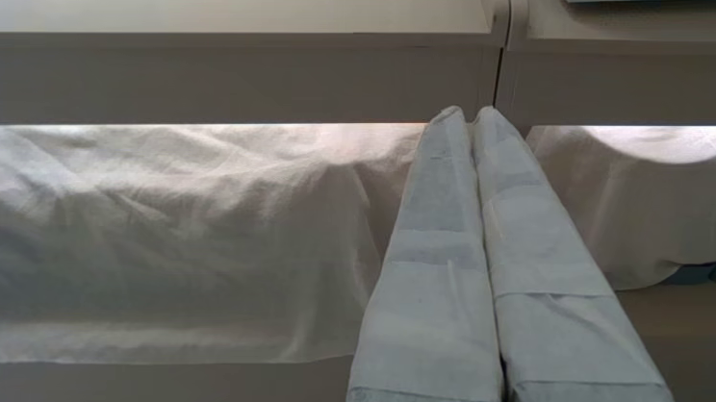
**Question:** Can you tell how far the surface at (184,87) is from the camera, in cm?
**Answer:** 57.0 cm

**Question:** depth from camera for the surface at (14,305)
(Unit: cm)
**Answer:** 92.4 cm

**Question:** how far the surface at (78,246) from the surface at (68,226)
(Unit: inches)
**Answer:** 1.2 in

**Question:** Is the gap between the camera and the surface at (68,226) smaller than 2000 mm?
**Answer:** yes

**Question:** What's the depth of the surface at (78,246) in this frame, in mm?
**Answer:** 887 mm

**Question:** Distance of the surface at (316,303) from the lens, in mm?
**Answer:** 880 mm

